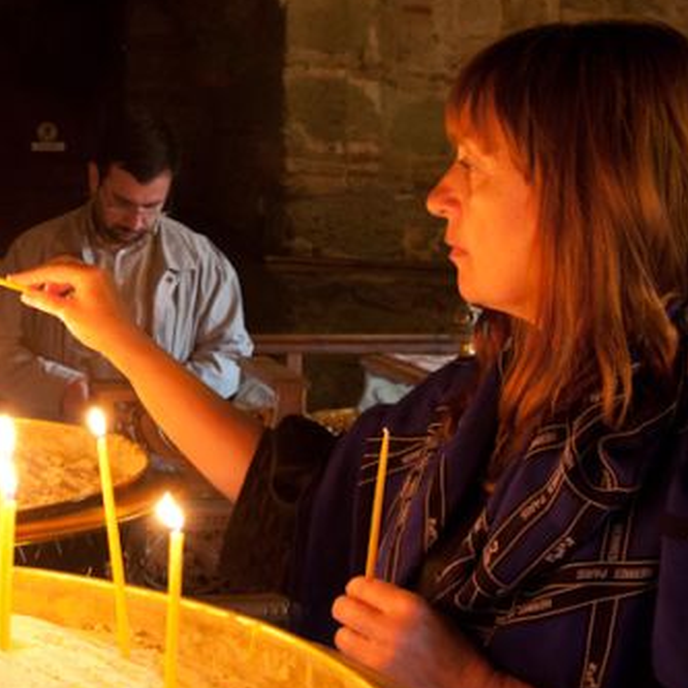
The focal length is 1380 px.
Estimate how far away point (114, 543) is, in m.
1.162
